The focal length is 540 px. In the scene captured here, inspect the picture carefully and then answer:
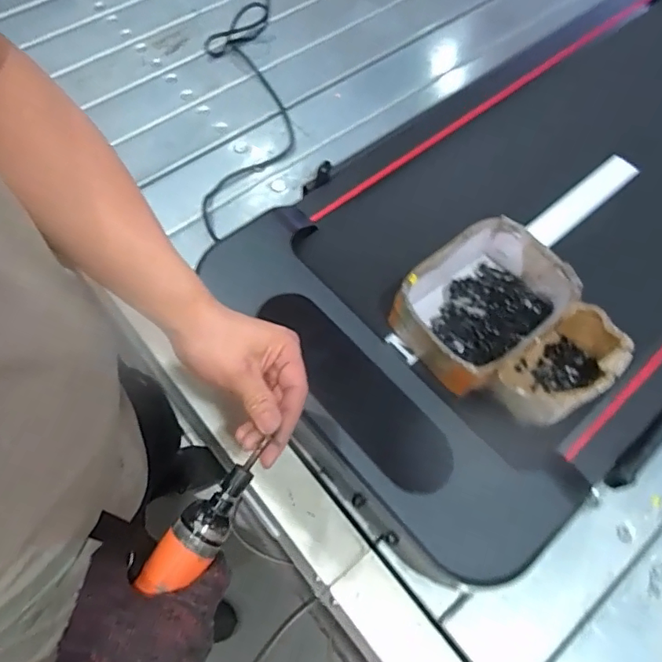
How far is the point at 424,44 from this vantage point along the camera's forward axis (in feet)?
3.59

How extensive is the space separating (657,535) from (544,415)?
22.2 cm

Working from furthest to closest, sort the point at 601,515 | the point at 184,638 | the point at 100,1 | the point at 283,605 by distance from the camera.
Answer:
the point at 283,605, the point at 100,1, the point at 601,515, the point at 184,638

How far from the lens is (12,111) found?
0.37 meters

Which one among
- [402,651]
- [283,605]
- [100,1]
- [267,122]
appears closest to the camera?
[402,651]

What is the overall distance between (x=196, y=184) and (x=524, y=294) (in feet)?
1.69

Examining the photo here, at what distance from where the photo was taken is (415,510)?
518 mm

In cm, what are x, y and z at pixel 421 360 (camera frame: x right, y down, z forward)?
(10.3, 3.3, 61.7)

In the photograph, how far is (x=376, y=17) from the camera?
1117mm

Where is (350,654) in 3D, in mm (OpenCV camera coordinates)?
(45, 743, 1239)

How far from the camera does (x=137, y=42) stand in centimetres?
100.2

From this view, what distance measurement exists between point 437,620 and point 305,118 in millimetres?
771

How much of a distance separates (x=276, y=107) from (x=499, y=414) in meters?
0.65

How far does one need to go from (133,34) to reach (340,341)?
80.0 centimetres

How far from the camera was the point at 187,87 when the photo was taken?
0.94 meters

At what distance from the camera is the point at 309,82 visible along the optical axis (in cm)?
98.7

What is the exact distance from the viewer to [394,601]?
0.59 meters

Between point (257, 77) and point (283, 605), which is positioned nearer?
point (257, 77)

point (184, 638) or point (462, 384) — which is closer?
point (184, 638)

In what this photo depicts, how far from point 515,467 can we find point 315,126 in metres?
0.64

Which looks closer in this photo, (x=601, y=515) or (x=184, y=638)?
(x=184, y=638)

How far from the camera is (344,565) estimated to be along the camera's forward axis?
599mm

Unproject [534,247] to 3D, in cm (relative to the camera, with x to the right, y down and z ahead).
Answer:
(23.8, -9.7, 63.0)
